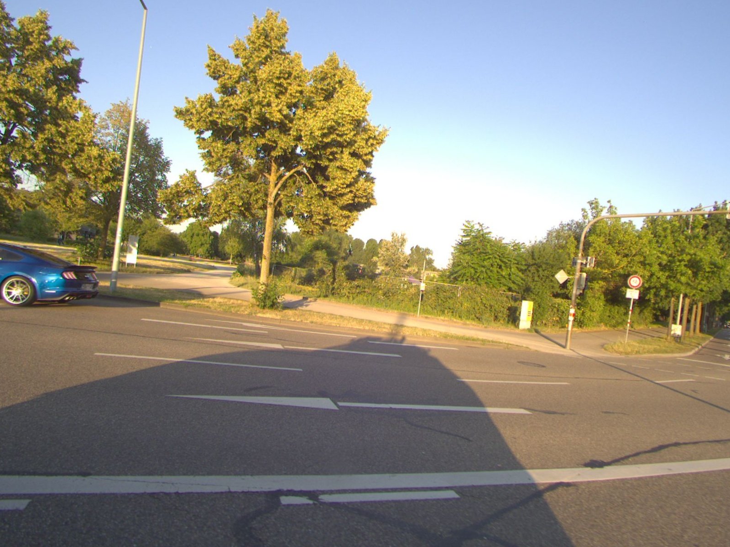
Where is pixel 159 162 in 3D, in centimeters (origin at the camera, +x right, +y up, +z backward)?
(-1145, 600, -2571)

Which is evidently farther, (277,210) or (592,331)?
(592,331)

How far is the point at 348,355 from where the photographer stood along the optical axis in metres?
9.73

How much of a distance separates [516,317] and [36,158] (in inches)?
932

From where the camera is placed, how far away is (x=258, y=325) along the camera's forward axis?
13234 mm

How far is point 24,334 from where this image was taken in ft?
24.5

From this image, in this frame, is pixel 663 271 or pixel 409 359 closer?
pixel 409 359

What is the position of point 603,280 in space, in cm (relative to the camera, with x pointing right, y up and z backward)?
(1759, -50, -3265)

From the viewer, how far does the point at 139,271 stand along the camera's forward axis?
87.6 ft

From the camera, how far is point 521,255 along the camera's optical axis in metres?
27.6

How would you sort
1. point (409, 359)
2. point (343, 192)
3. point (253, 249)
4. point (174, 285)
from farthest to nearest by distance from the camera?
1. point (253, 249)
2. point (174, 285)
3. point (343, 192)
4. point (409, 359)

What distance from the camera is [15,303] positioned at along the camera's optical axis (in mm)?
10970

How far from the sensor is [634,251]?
2777cm

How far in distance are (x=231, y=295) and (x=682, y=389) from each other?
17.0m

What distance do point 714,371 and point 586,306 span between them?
1239 cm

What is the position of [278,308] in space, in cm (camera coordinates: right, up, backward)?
(-320, -128, -1687)

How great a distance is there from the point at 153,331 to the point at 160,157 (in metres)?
19.3

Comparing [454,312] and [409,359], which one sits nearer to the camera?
[409,359]

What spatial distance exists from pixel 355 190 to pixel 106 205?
1511 centimetres

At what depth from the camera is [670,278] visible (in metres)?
28.9

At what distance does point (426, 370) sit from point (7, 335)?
23.7 feet

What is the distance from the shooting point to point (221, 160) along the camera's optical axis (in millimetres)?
17237

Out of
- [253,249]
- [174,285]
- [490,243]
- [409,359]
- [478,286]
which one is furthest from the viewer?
[253,249]
